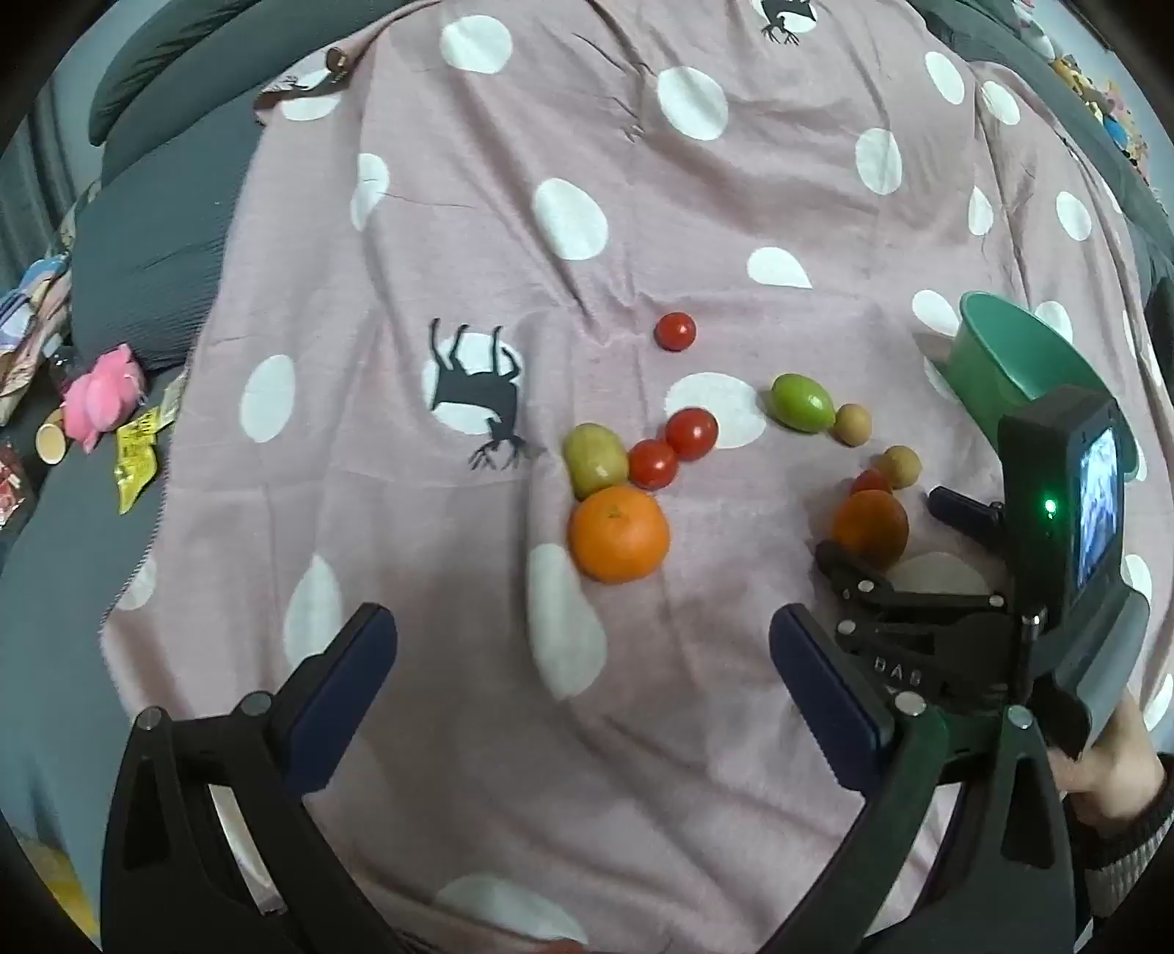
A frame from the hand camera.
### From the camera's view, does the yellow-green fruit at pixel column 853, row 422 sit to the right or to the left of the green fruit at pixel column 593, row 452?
Right.

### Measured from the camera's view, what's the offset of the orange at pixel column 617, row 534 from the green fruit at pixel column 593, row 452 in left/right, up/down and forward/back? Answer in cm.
1.0 centimetres to the right, 3.8 centimetres down and 3.4 centimetres back.

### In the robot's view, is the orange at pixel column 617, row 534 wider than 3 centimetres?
Yes.

